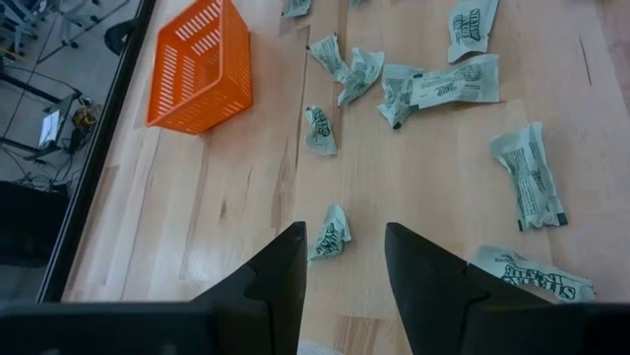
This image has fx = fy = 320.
### Do we move right or left to line up with the basket seen at column 202, row 70?
I'm going with left.

### Which way and how far, horizontally and vertically, to line the fingers up with the pale green packet seen at column 473, row 14? No need to be exact.
That's 0.11 meters to the right and 0.09 meters up.

### How far is the basket seen at column 202, row 70 beyond where the jaws currently end, along the gripper axis? No need to be exact.
Estimated 0.34 meters.

